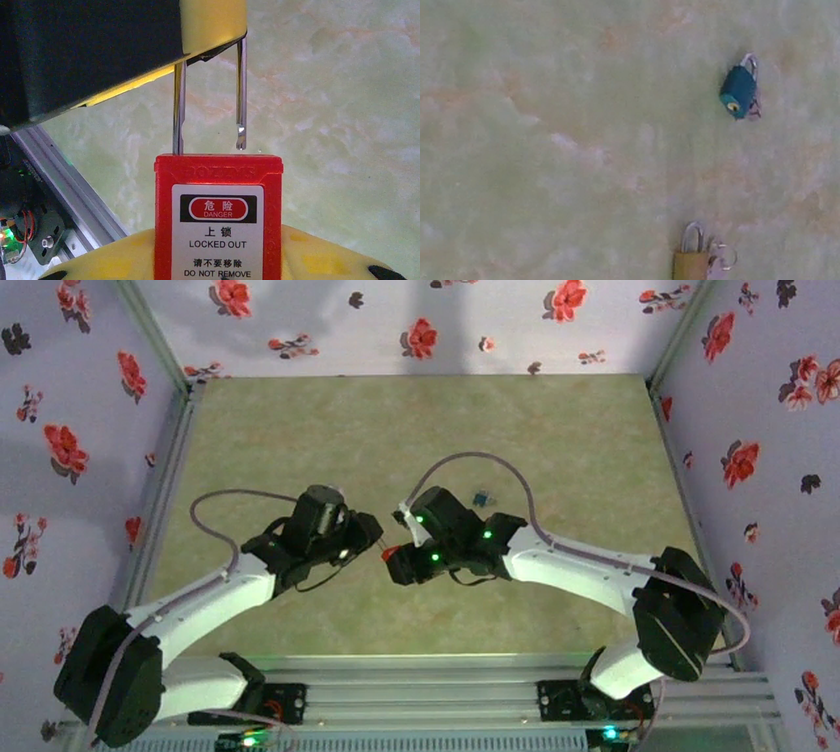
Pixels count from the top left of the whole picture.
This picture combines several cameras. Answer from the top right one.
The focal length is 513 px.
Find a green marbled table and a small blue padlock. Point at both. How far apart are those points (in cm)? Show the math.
Green marbled table: at (437, 123), depth ~ 19.3 cm
Small blue padlock: at (737, 91), depth ~ 32.4 cm
Difference in the image plane ~ 15.4 cm
Depth difference = 32.4 - 19.3 = 13.1 cm
Total distance = sqrt(difference in the image plane**2 + depth difference**2) = sqrt(15.4**2 + 13.1**2) = 20.2 cm
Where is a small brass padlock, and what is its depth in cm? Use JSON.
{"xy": [691, 271], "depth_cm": 30.0}
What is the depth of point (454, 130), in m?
0.198
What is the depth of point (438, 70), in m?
0.192
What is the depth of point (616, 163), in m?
0.263
